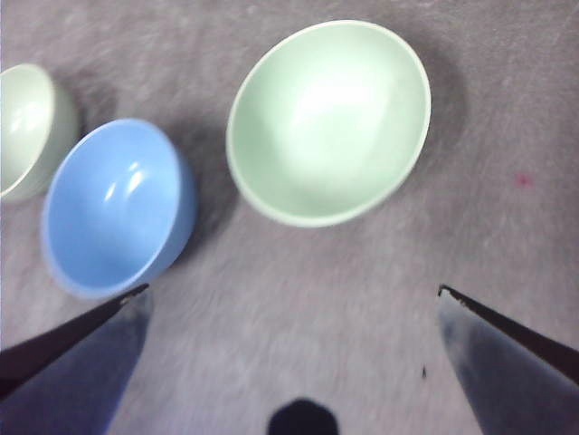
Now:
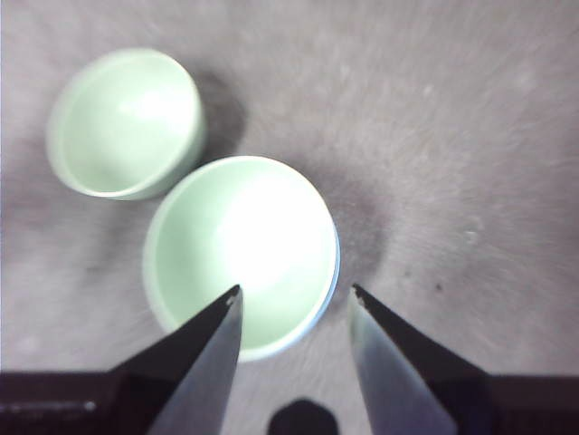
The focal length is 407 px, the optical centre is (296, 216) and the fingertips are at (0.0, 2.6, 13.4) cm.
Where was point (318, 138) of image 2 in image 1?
[174, 87]
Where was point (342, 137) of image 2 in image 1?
[192, 78]
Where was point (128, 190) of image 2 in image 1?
[11, 184]
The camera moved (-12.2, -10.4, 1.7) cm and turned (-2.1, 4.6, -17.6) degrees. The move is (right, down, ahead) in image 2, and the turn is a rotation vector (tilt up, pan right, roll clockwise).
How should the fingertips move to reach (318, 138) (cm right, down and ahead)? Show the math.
Same point in image 1: (174, 87)
Lens distortion: small
Without the rotation = (174, 87) rotated by (2.1, -4.6, 17.6) degrees = (185, 30)
Disparity in x = 185 - 318 = -133 px
Pixels from centre = 185 - 296 = -111 px
Depth = (focal length * move right - pixels from centre * move ahead) / disparity = (407 * (-12.2) - (-111) * 1.7) / (-133) = (-4965.4 - (-188.7)) / (-133) = -4776.7 / (-133) = 35.9 cm
Right of the camera = (x - centre x) * depth / focal length = (318 - 296) * 35.9 / 407 = 1.9 cm
Down from the camera = (y - centre y) * depth / focal length = (138 - 216) * 35.9 / 407 = -6.9 cm
Offset = (right, down, depth) - fingertips = (1.9, -6.9, 35.9) - (0.0, 2.6, 13.4) = (1.9, -9.5, 22.5) cm
Would closing now pinch that exact spot? no
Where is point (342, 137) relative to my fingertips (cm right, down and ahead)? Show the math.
Same point in image 1: (192, 78)
Lens distortion: small
Without the rotation = (192, 78) rotated by (2.1, -4.6, 17.6) degrees = (206, 27)
Disparity in x = 206 - 342 = -136 px
Pixels from centre = 206 - 296 = -90 px
Depth = (focal length * move right - pixels from centre * move ahead) / disparity = (407 * (-12.2) - (-90) * 1.7) / (-136) = (-4965.4 - (-153)) / (-136) = -4812.4 / (-136) = 35.4 cm
Right of the camera = (x - centre x) * depth / focal length = (342 - 296) * 35.4 / 407 = 4.0 cm
Down from the camera = (y - centre y) * depth / focal length = (137 - 216) * 35.4 / 407 = -6.9 cm
Offset = (right, down, depth) - fingertips = (4.0, -6.9, 35.4) - (0.0, 2.6, 13.4) = (4.0, -9.5, 22.0) cm
Would closing now pinch that exact spot? no
